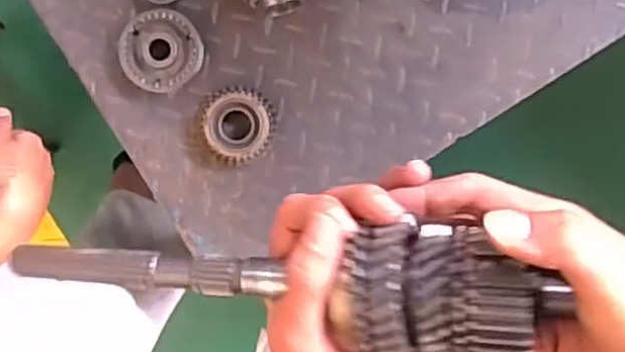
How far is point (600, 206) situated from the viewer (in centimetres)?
154.1

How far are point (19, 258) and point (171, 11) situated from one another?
14.46 inches

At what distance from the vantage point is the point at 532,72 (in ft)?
2.385

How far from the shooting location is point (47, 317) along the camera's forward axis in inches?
30.48

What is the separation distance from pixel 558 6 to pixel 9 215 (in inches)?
22.12

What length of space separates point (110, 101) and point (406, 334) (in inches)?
18.59

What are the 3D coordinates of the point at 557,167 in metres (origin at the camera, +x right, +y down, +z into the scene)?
(0.475, -0.023, 1.534)

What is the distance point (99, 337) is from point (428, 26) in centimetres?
47.8

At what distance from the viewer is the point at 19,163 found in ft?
2.297

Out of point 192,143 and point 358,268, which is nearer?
point 358,268

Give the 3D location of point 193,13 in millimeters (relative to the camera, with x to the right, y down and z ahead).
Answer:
(-119, -162, 709)

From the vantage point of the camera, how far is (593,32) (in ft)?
2.393

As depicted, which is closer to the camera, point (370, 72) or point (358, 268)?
point (358, 268)

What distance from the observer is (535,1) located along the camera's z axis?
72.3cm

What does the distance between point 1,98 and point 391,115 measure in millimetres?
940

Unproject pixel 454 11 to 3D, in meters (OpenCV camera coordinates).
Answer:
(0.133, -0.160, 0.720)

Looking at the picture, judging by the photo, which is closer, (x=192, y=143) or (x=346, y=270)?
(x=346, y=270)

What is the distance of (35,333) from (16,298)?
43 mm

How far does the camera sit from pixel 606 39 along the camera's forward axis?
2.401 ft

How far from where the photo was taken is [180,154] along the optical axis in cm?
71.7

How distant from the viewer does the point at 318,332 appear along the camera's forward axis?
0.334m
